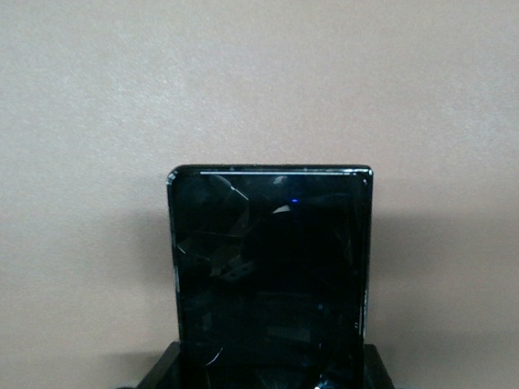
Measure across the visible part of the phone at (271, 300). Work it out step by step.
Real size ≈ 6.7 cm
Edge pixels: (177, 300), (365, 300)
Apparent size = 365 − 177 = 188 px
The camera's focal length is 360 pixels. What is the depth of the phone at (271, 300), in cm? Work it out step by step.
Distance = focal length × real size / apparent size = 360 × 6.7 / 188 = 12.8 cm
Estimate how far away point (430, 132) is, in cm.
16.2
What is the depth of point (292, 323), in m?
0.125
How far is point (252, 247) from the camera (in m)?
0.121
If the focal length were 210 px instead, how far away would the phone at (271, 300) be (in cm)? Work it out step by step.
Distance = focal length × real size / apparent size = 210 × 6.7 / 188 = 7.5 cm
